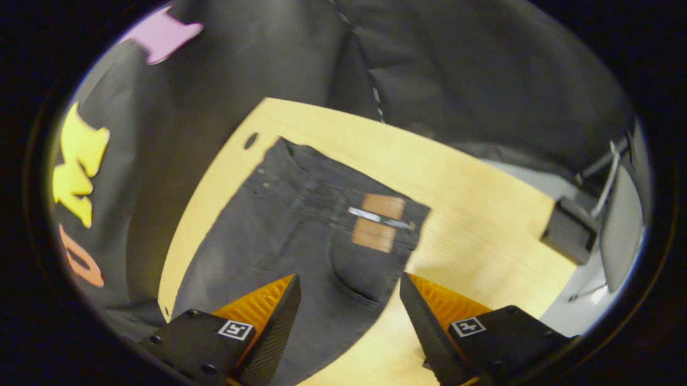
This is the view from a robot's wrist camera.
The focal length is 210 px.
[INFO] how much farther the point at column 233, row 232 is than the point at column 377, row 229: 3.4in.
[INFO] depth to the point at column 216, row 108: 16.2in.
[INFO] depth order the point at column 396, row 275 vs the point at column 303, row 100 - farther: The point at column 303, row 100.
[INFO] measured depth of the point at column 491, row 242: 5.6in.
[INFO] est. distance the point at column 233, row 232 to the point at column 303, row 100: 18.6in.
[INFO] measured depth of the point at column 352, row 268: 7.5in.
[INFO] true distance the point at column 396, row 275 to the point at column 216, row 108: 22.4in.
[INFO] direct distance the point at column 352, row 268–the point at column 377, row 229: 2.1in.
